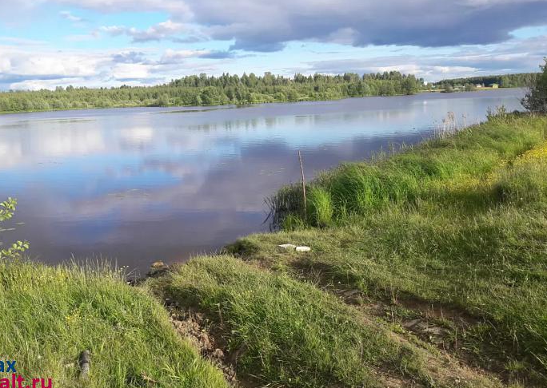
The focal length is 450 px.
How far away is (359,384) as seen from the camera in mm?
4023

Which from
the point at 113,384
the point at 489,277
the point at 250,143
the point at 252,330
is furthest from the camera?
the point at 250,143

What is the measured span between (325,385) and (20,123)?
229ft

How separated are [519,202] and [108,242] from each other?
397 inches

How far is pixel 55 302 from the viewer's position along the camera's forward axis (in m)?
5.12

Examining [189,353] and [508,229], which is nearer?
[189,353]

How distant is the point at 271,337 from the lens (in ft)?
15.8

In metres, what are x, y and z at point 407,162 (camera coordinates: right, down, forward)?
(4.20, -0.99, 14.22)

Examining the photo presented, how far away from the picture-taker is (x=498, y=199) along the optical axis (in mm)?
9659

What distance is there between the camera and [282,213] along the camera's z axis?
46.1 feet

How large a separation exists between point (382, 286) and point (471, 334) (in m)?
1.38

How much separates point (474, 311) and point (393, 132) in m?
28.5

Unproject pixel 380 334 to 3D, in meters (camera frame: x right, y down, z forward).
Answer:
(1.10, 1.46, 4.71)

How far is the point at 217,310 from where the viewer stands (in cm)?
557

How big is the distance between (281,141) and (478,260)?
2511 centimetres

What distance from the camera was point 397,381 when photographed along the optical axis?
405 centimetres

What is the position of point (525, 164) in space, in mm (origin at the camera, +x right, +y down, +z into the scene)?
(7015, -838, 12695)

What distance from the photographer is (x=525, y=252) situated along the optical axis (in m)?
6.30

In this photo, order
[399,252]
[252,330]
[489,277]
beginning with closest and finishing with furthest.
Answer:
[252,330], [489,277], [399,252]

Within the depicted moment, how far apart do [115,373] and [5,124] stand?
66.1 metres

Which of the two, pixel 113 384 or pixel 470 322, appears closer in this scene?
pixel 113 384

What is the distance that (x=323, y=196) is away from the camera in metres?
11.9

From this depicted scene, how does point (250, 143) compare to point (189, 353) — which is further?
point (250, 143)
